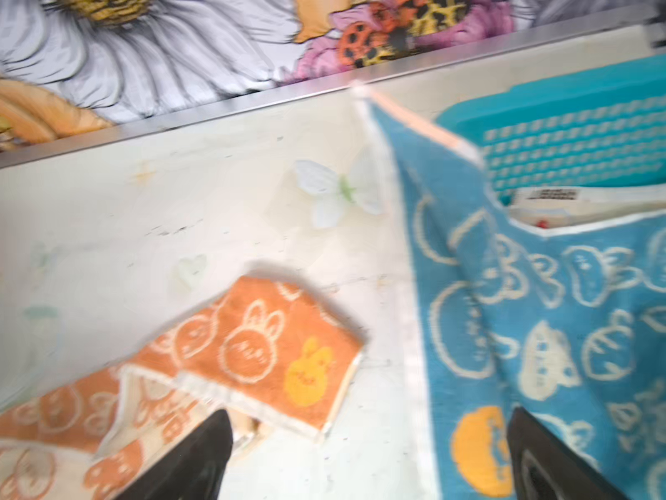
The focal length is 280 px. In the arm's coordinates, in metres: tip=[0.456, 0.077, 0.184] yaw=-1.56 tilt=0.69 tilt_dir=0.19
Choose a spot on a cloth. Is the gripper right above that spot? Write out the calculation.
Cloth: pixel (608, 325)
Going straight down, the gripper lands at: (394, 363)
Gap right in the image ≈ 0.172 m
Gap up in the image ≈ 0.031 m
Image right, in the arm's axes = (cos(yaw), sin(yaw)) = (cos(-1.56), sin(-1.56)) = (0.011, -1.000)
Image up, in the arm's axes = (-sin(yaw), cos(yaw)) = (1.000, 0.011)
Move = gap right · image right + gap up · image up = 0.172 · (0.011, -1.000) + 0.031 · (1.000, 0.011) = (0.033, -0.172) m
Goal = tip + move = (0.456, 0.077) + (0.033, -0.172) = (0.489, -0.095) m
Distance to move = √(0.033² + (-0.172)²) = 0.175 m
Lined up (within 0.02 m)? 0.175 ≥ 0.02, so no
